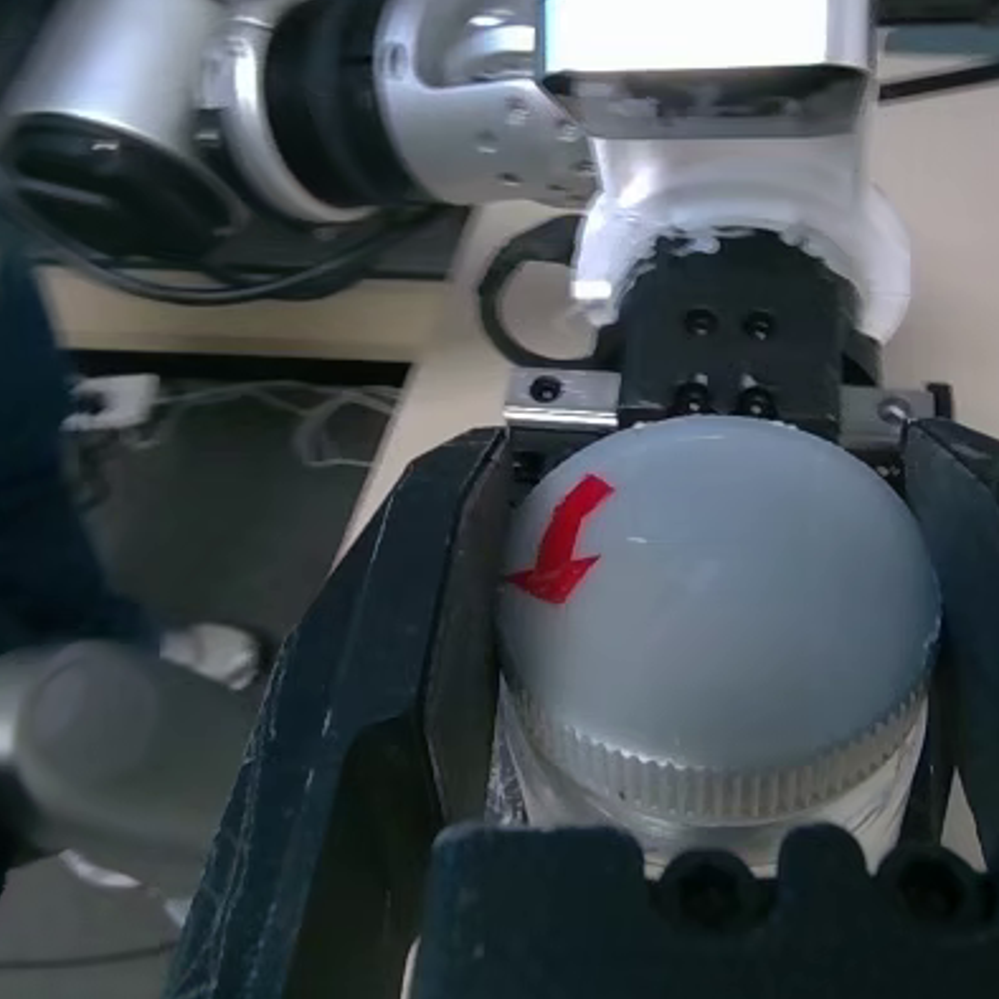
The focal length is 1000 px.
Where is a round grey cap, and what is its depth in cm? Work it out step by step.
Position in the image: (711, 607)
Endpoints: (500, 647), (936, 647)
Size in the image = 936 - 500 = 436 px
True size ≈ 4.6 cm
Distance from the camera = focal length × true size / size in the image = 1000 × 4.6 / 436 = 10.6 cm
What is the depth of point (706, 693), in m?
0.097
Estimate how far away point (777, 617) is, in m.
0.103
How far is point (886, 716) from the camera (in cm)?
9.9
